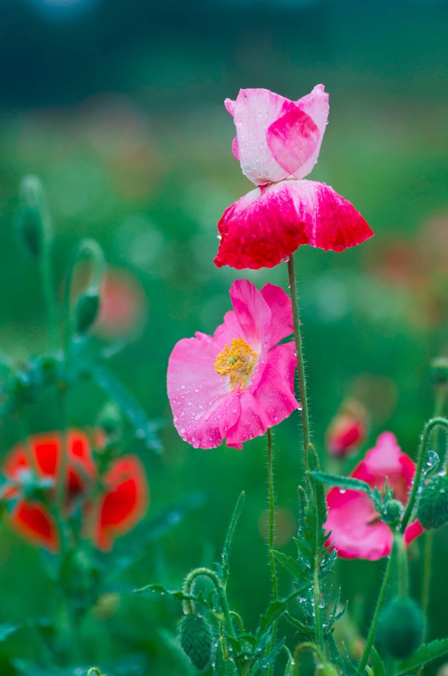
Looking through the camera, the open poppy bloom at (282, 183) is about 18 inches away.
The segment joining the open poppy bloom at (282, 183) and the spot at (66, 367) has a length of 11 inches.
Between the spot at (359, 517) and the spot at (317, 203), the object deeper in the scene is the spot at (359, 517).
The actual distance between the crinkled petal at (286, 224) and the poppy stem at (271, 531) is close to 5 inches.
Taking depth into account, the spot at (285, 226) and the spot at (359, 517) are 6 inches apart.
The z-distance from the camera to the poppy stem at (271, 531) is 18 inches.
The range offset of the spot at (66, 367) beyond the crinkled petal at (286, 224) is 10 inches.
